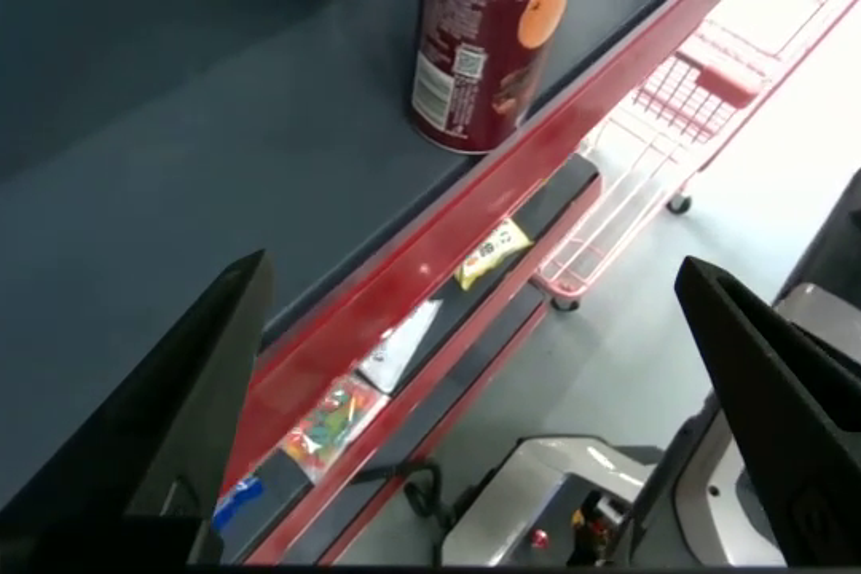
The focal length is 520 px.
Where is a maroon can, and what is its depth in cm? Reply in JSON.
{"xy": [483, 42], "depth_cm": 23.1}
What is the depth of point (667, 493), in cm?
37.5
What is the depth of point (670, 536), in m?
0.359
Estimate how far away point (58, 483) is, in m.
0.069
